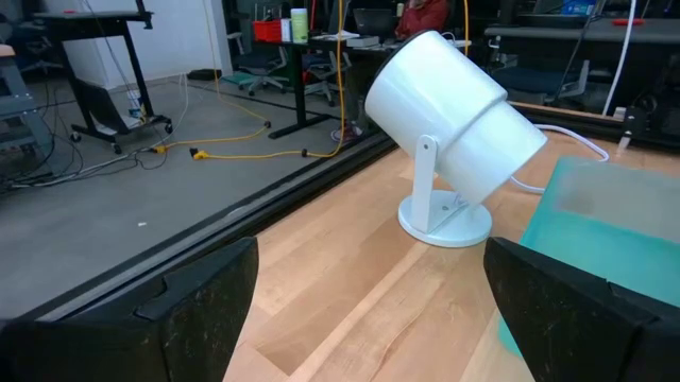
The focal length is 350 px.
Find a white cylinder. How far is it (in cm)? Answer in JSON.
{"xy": [436, 99], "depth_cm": 30.1}
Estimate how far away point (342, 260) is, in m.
0.36
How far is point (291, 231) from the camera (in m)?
0.40
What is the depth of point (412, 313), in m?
0.30
